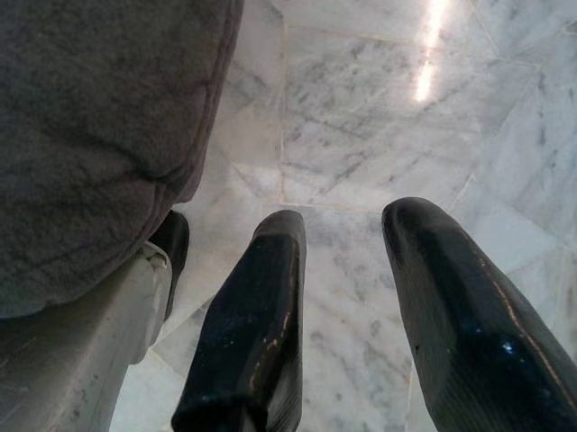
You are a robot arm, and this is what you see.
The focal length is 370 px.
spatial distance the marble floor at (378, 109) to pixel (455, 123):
158 millimetres.
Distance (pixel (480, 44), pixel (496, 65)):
51 millimetres.
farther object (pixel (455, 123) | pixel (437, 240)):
Pixel (455, 123).
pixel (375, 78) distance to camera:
656 millimetres.
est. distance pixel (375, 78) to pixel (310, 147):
175 millimetres.
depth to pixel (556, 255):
733 millimetres.
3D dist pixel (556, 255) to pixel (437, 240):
844 millimetres.
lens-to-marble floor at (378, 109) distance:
658 millimetres.
